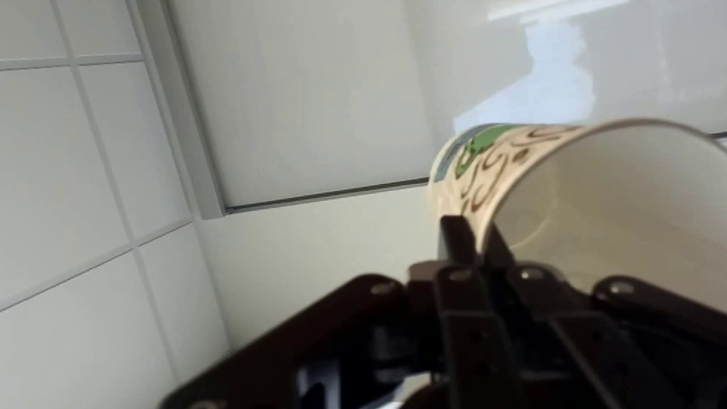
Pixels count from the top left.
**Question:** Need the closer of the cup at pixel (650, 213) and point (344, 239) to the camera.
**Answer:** The cup at pixel (650, 213).

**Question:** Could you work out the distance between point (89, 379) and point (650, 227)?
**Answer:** ~2.07 meters.

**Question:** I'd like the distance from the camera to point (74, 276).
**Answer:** ~1.86 meters.

